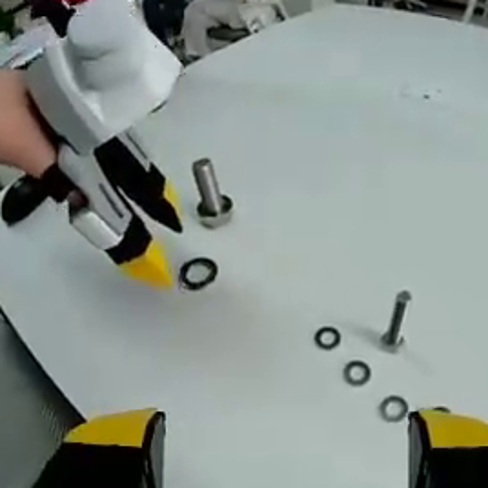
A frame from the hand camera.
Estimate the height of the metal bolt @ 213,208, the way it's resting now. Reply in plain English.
In this pose, the height of the metal bolt @ 213,208 is 63 millimetres.

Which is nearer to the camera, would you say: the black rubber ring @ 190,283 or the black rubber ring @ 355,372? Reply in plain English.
Of the black rubber ring @ 190,283 and the black rubber ring @ 355,372, the camera is closer to the black rubber ring @ 355,372.

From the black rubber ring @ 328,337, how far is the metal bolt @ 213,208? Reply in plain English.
The black rubber ring @ 328,337 and the metal bolt @ 213,208 are 167 millimetres apart.

